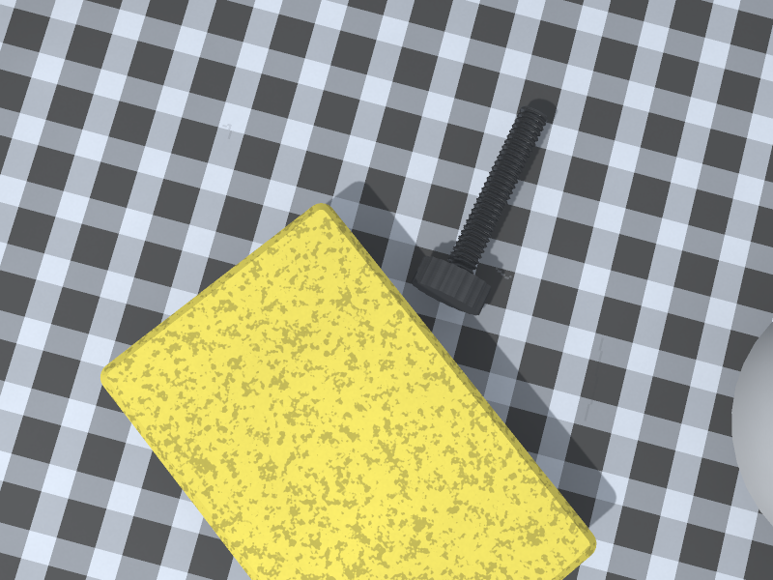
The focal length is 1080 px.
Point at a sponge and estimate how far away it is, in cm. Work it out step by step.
Position in the image: (337, 427)
Edge pixels: (232, 554), (461, 370)
Apparent size = sqrt((461 - 232)**2 + (554 - 370)**2) = 294 px
Actual size ~ 6.8 cm
Distance = focal length * actual size / apparent size = 1080 * 6.8 / 294 = 25.0 cm
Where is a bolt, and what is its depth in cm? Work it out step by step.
Position in the image: (480, 223)
Edge pixels: (443, 303), (534, 108)
Apparent size = sqrt((534 - 443)**2 + (303 - 108)**2) = 215 px
Actual size ~ 5.6 cm
Distance = focal length * actual size / apparent size = 1080 * 5.6 / 215 = 28.1 cm
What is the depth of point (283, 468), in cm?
25.1
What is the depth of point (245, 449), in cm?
25.1
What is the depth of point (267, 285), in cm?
25.6
